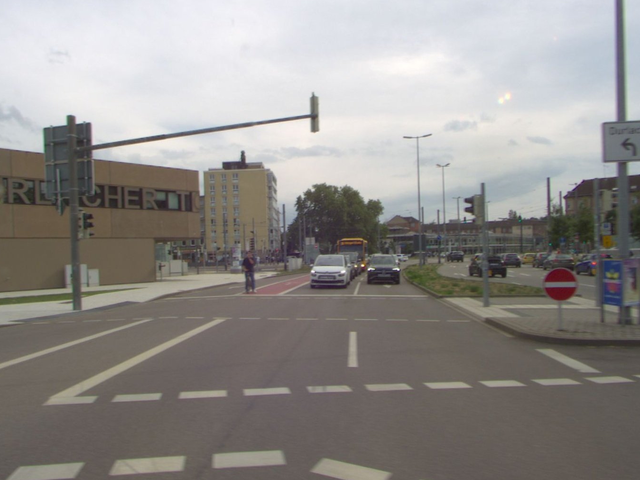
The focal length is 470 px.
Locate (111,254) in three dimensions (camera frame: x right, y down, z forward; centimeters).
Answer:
(-1306, 87, 2827)

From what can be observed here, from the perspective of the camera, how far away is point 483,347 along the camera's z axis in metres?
7.99

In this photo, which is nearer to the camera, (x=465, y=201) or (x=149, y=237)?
(x=465, y=201)

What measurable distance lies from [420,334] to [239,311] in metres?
5.54

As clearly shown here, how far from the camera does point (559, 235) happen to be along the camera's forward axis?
178 ft

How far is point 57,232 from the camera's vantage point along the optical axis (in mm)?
26051

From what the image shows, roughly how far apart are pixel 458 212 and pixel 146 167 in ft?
152

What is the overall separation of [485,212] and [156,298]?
1277 centimetres

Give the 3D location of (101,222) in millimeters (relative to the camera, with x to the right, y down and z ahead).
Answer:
(-13492, -1034, 27917)

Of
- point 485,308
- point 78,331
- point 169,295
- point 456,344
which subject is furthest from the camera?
point 169,295

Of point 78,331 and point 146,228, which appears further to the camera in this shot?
point 146,228

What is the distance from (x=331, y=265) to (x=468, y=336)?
14325 mm

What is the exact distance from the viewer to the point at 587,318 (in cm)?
1070

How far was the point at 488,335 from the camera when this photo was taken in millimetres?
9168

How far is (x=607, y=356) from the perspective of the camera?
726 cm

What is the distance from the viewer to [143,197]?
30.1 metres

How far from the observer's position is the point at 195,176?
1293 inches

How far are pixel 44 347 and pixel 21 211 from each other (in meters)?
21.1

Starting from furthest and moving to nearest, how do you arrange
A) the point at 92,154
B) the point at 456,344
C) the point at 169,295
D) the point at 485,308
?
1. the point at 169,295
2. the point at 92,154
3. the point at 485,308
4. the point at 456,344

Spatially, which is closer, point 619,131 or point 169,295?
point 619,131

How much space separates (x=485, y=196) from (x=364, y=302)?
16.2 ft

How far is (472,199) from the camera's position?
13.9 metres

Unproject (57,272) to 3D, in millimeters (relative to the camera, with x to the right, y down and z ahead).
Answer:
(-15246, 1787, 25947)
